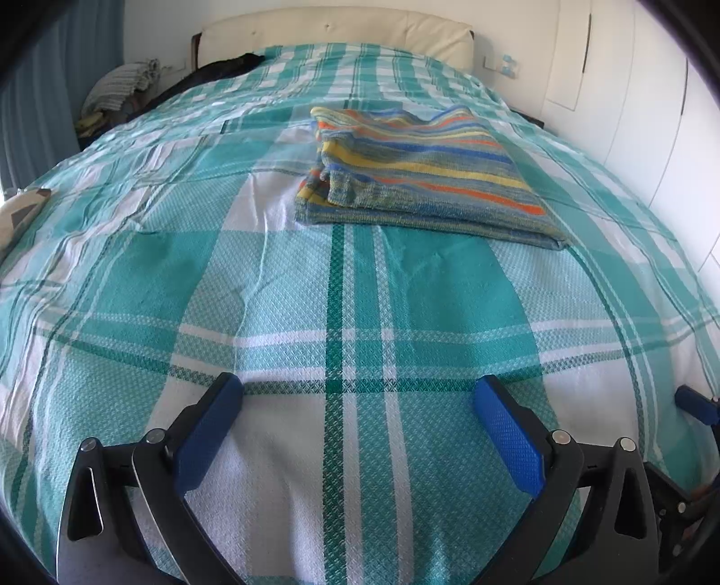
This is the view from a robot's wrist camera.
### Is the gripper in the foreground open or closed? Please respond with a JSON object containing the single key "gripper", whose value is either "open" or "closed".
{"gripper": "open"}

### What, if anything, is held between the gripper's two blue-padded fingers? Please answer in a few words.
Nothing is held.

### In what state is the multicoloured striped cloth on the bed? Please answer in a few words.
Folded in a flat stack.

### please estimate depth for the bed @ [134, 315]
About 10.9 centimeters from the camera.

